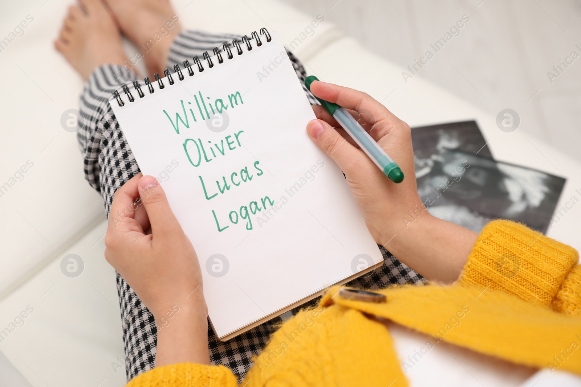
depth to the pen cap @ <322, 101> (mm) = 335
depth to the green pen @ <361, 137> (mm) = 305
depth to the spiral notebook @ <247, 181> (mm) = 316
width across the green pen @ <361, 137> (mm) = 10
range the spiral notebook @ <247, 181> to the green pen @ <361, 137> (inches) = 3.6
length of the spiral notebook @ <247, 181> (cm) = 20.1
